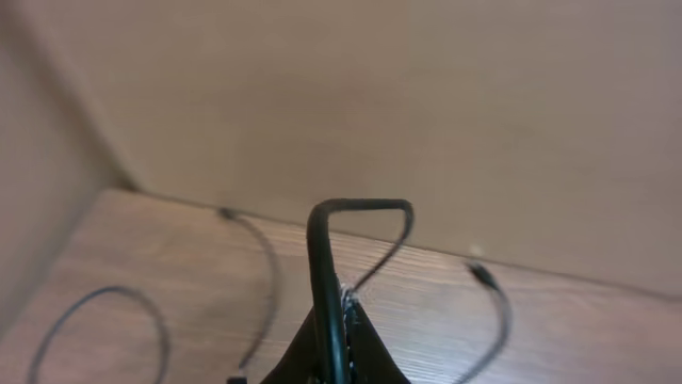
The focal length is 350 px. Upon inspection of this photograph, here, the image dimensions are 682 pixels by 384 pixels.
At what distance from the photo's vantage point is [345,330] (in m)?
0.073

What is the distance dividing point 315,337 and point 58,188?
20.65 inches

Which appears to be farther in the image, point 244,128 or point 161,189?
point 161,189

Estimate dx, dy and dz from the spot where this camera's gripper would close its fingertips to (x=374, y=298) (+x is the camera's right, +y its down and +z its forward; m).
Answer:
(0.042, 0.101, 0.348)

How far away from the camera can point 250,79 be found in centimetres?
30.1

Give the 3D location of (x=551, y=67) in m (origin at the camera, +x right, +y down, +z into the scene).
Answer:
(0.149, -0.089, 0.244)

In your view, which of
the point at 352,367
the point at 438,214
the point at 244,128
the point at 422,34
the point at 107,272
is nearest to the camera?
the point at 352,367

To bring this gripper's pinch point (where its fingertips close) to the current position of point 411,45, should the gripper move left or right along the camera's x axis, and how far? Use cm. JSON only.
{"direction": "right", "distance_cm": 5.1}

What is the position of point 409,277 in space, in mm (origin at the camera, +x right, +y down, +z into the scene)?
(90, 113, 462)

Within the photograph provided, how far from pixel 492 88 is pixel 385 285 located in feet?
0.927

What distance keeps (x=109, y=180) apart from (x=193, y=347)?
0.901ft

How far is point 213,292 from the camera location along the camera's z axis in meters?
0.433

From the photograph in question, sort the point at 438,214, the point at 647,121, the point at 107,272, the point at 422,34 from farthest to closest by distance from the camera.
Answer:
the point at 107,272 > the point at 438,214 > the point at 647,121 > the point at 422,34

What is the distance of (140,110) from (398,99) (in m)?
0.267

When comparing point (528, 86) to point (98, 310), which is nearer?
point (528, 86)

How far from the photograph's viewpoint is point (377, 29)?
9.67 inches

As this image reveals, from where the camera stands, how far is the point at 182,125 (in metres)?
0.365

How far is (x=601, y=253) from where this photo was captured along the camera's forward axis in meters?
0.420

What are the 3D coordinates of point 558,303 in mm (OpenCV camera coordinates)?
(287, 147, 455)

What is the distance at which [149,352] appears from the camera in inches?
15.39

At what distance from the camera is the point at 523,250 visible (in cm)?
44.3

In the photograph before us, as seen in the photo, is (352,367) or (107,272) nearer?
(352,367)

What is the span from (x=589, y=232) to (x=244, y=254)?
0.421 meters

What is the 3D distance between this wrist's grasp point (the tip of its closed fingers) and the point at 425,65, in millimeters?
220

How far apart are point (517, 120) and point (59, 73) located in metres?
0.430

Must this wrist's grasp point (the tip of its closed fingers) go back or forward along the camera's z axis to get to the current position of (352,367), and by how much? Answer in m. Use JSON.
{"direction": "back", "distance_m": 0.035}

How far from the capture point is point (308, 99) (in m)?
0.307
